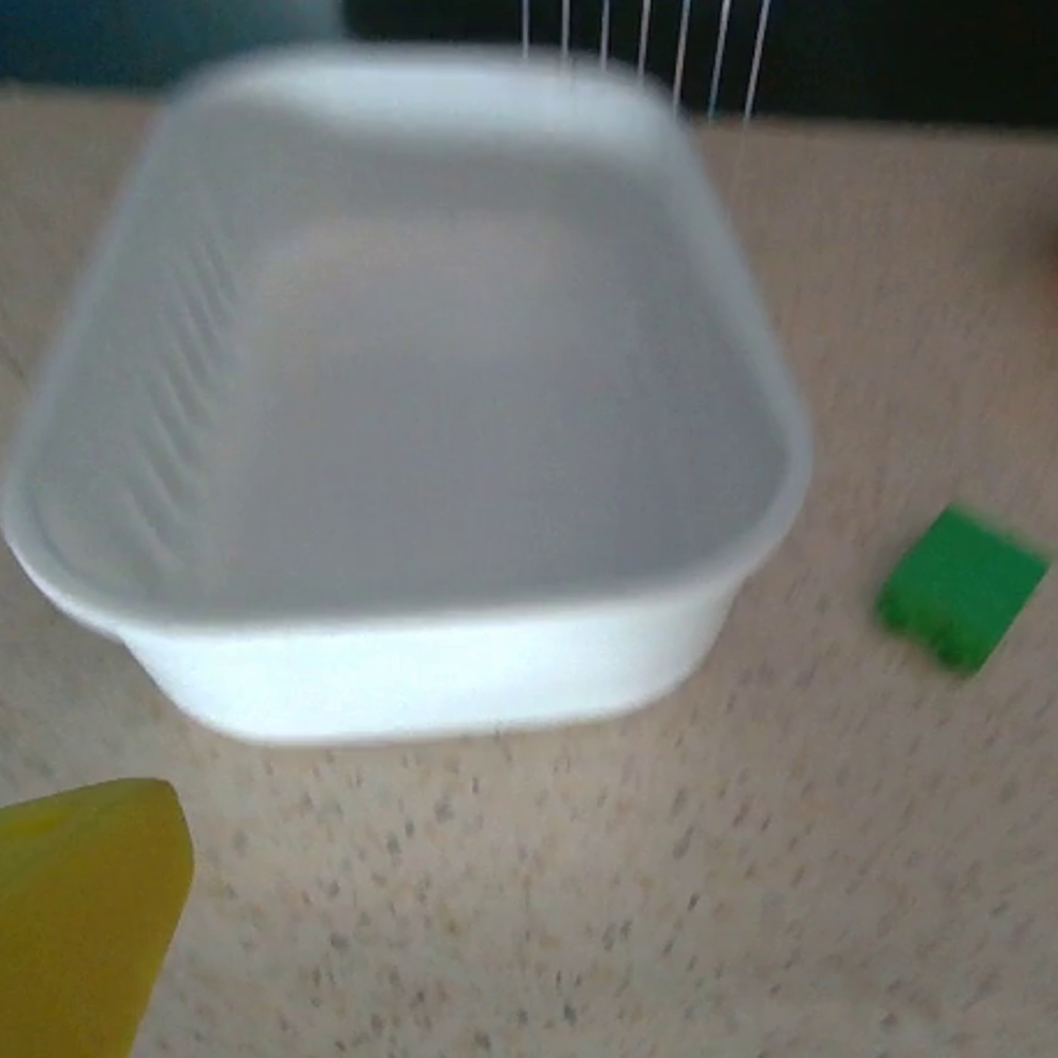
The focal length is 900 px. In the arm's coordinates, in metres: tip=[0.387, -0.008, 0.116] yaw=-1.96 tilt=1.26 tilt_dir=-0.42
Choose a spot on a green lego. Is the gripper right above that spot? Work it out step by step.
Green lego: at (964, 584)
Where the gripper would land: below the picture
Gap right in the picture ~ 0.095 m
Gap up in the picture ~ 0.110 m
Picture right, in the arm's axes = (cos(yaw), sin(yaw)) = (cos(-1.96), sin(-1.96)) = (-0.379, -0.925)
Picture up, in the arm's axes = (-sin(yaw), cos(yaw)) = (0.925, -0.379)
Move = gap right * picture right + gap up * picture up = 0.095 * (-0.379, -0.925) + 0.110 * (0.925, -0.379) = (0.066, -0.130) m
New position = tip + move = (0.387, -0.008) + (0.066, -0.130) = (0.453, -0.138) m
Length of the move = sqrt(0.066**2 + (-0.130)**2) = 0.146 m
Lined up (within 0.02 m)? 0.146 >= 0.02, so no
